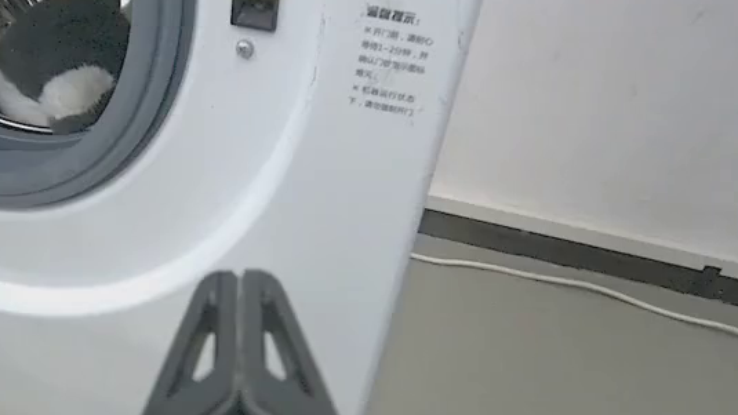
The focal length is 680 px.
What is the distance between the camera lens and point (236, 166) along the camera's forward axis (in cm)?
36.8

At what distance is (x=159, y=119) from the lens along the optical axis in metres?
0.368

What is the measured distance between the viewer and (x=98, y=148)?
0.377 m

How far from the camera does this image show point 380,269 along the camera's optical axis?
366 mm

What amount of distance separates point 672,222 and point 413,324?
0.348m

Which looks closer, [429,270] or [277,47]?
[277,47]

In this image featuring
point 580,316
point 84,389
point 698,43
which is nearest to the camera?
point 84,389

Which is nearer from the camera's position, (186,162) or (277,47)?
(277,47)

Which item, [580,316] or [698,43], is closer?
[698,43]

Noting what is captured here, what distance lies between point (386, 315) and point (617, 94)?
57.7cm

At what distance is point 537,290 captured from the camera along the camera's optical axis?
94.5cm

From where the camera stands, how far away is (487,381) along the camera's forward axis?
0.803m

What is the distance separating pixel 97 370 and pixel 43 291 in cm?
7.0

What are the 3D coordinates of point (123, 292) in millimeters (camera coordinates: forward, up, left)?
(424, -56, 161)

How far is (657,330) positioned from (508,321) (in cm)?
18.3

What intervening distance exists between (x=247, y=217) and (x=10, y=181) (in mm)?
170

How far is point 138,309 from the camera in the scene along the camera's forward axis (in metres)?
0.416

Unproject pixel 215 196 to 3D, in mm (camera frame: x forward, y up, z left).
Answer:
(382, 7, 87)

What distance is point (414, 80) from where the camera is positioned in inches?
12.15

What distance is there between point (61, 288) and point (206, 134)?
0.180 meters

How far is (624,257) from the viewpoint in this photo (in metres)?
0.957

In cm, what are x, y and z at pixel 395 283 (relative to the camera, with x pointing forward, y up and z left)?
(37.2, -4.1, -1.3)

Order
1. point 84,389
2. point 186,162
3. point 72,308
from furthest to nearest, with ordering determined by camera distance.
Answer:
point 84,389
point 72,308
point 186,162
